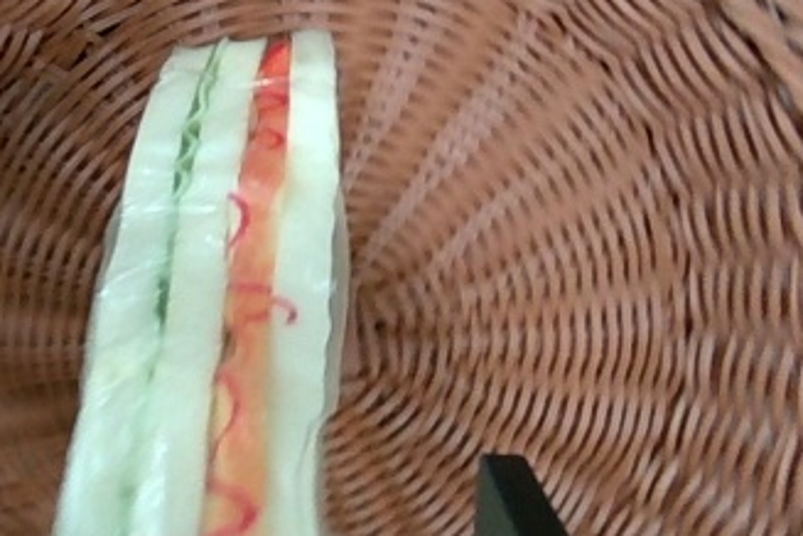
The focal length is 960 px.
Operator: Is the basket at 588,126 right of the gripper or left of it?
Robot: right
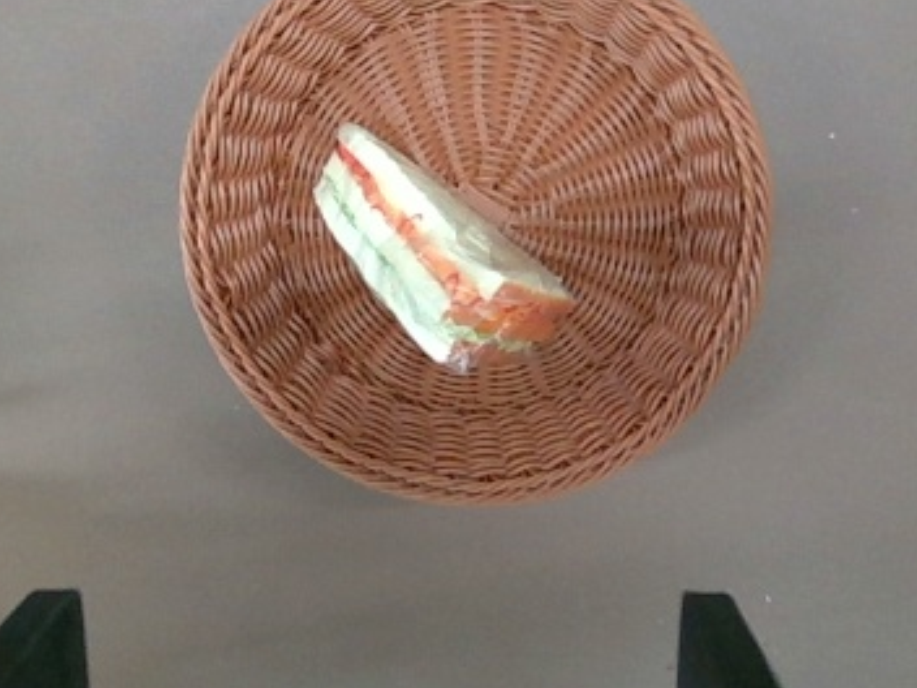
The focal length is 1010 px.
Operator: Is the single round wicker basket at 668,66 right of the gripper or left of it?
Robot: right
